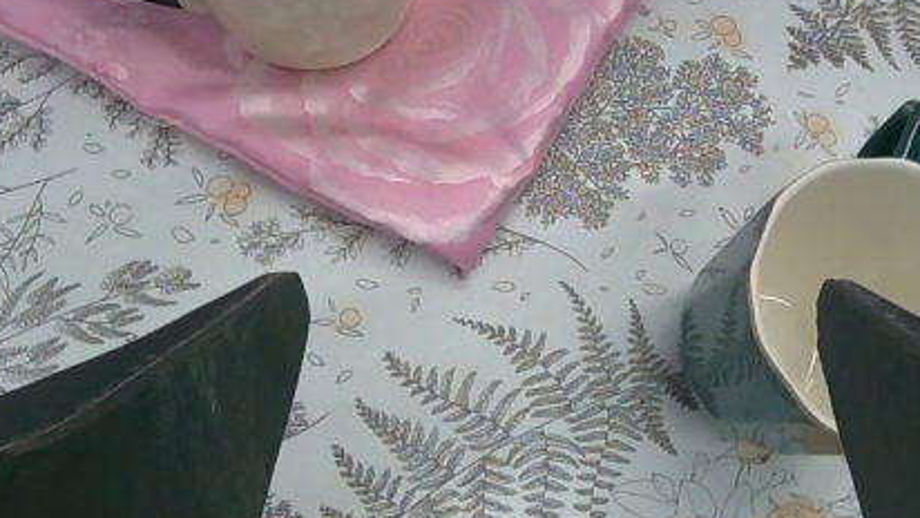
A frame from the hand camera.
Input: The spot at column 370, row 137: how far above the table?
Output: 15 millimeters
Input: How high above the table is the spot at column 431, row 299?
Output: 0 millimeters
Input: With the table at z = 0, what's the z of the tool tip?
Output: 187 millimeters
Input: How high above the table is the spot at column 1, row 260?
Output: 0 millimeters
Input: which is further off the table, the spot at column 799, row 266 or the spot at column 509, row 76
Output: The spot at column 799, row 266
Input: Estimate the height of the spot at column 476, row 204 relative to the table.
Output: 18 millimeters
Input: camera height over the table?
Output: 334 millimeters
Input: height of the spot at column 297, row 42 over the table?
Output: 31 millimeters
